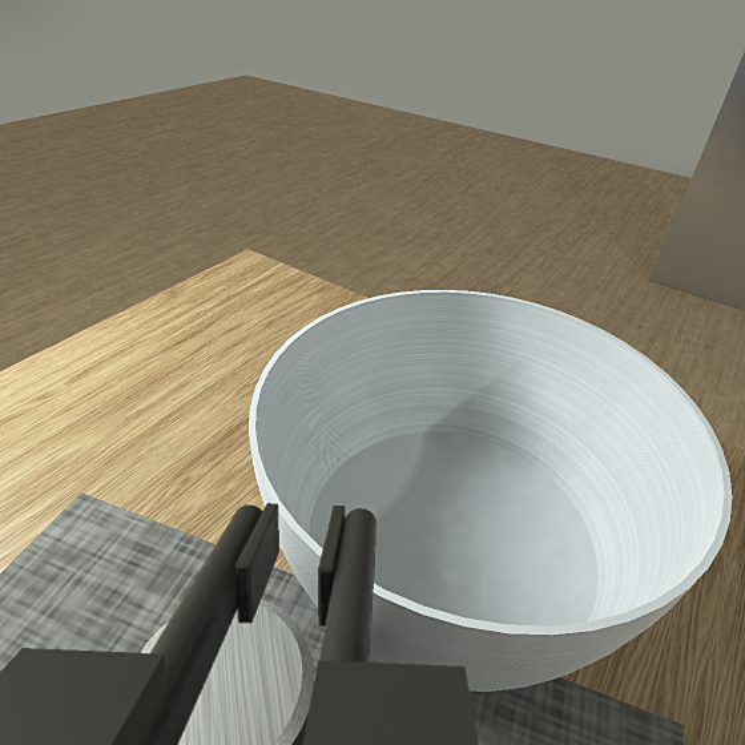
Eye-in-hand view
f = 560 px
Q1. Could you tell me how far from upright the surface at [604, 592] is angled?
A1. Approximately 21 deg

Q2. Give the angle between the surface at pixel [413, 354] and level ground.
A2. Approximately 79 deg

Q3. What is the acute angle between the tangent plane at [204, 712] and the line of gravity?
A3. Approximately 90 deg

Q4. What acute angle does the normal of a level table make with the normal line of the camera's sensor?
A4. Approximately 51 deg

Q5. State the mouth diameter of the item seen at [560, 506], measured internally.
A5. Approximately 0.247 metres

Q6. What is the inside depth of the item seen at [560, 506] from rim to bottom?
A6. Approximately 0.118 metres

